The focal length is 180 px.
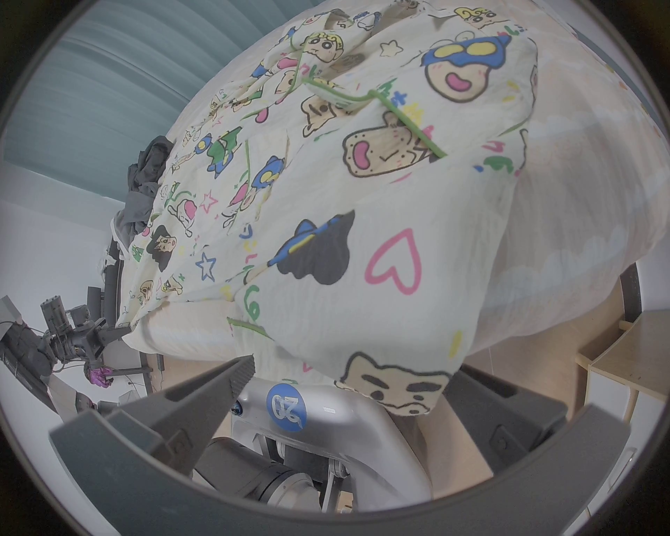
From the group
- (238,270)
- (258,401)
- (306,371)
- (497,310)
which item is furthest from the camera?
(258,401)

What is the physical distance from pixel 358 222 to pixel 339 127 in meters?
0.067

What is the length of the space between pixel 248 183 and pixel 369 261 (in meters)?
0.121

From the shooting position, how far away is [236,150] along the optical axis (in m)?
0.142

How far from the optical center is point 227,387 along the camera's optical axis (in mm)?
62

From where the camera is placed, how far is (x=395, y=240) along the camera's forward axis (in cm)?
6.6

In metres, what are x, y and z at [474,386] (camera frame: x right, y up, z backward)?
(0.051, -0.044, -0.048)

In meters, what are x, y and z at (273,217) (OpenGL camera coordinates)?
(-0.039, 0.031, -0.108)

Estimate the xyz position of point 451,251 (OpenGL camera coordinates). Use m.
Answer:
(0.045, 0.006, -0.061)

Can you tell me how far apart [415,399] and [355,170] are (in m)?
0.104

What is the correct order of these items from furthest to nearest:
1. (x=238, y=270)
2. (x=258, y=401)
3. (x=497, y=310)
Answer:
(x=258, y=401), (x=238, y=270), (x=497, y=310)

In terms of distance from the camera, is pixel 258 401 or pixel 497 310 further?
pixel 258 401

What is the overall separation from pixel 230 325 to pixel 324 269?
0.093m

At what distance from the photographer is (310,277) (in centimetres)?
7.6

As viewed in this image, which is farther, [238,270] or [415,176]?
[238,270]

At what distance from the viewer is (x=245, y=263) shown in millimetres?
112

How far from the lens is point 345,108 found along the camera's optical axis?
3.43 inches

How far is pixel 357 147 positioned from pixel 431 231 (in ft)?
0.181

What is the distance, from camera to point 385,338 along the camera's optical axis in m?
0.063

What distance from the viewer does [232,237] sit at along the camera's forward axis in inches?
4.92

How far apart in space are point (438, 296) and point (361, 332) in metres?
0.032

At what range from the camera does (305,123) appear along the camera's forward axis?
0.362 feet

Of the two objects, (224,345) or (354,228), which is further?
(224,345)
